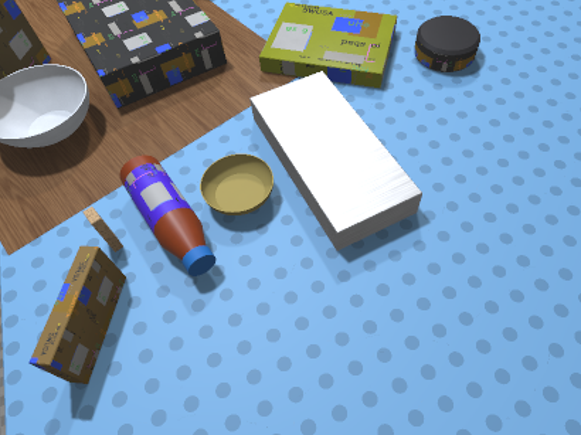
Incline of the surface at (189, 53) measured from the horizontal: 90 deg
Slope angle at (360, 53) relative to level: 0 deg
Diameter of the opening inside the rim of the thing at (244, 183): 8 centimeters
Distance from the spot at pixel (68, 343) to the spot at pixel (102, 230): 12 centimeters
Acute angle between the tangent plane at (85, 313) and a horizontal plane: 90 deg
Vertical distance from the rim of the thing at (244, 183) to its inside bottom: 2 centimeters
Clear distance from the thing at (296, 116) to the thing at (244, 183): 2 centimeters
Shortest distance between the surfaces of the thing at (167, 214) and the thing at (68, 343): 5 centimeters
